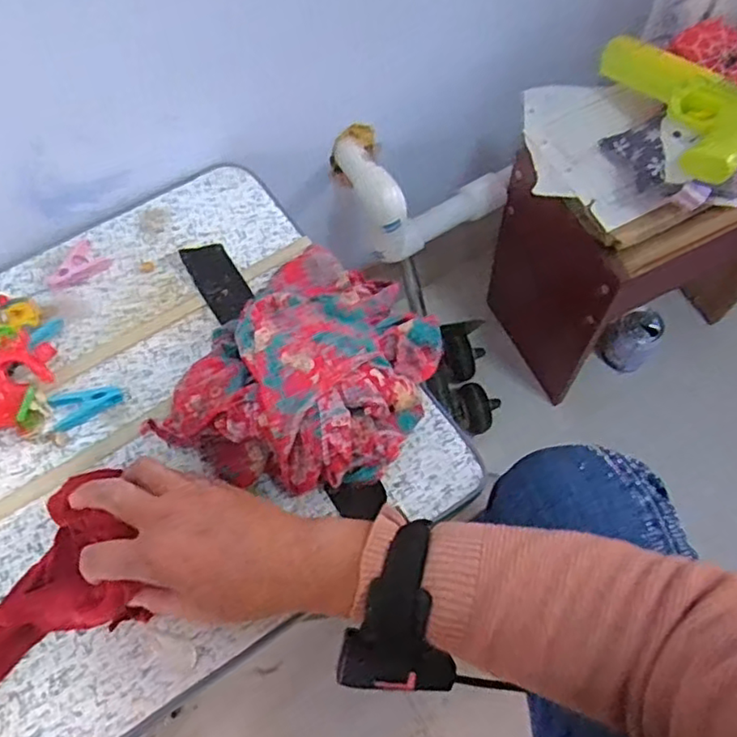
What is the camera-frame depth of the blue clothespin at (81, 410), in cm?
50.2
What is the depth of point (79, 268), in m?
0.557
